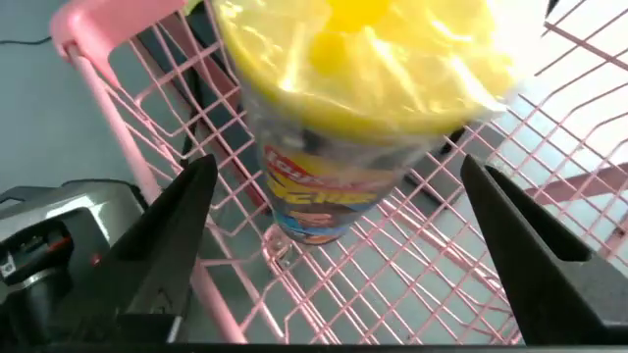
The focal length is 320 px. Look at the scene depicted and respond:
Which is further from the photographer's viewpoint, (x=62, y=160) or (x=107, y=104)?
(x=62, y=160)

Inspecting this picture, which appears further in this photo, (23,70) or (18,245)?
(23,70)

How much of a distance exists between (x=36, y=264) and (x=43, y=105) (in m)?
0.633

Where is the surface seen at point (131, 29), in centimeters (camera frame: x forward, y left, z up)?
(19.1, 10.6, 8.7)

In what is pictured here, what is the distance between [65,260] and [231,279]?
0.351 metres

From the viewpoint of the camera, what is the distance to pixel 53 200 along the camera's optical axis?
663 millimetres

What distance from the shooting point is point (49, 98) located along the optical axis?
103.4cm

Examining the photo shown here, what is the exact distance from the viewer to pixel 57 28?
0.165 metres

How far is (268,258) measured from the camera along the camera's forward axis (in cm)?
71.8

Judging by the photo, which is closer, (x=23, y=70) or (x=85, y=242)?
(x=85, y=242)

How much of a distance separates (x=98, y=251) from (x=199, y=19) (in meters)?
0.495

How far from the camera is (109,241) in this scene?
0.647m

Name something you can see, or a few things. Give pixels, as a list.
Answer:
- can [354,108]

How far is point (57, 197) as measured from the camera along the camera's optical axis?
2.187 ft

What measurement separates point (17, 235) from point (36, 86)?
668mm

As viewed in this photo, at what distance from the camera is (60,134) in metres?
0.982

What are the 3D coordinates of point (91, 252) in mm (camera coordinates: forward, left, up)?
(637, 433, -152)

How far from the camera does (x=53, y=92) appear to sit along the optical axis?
3.415ft
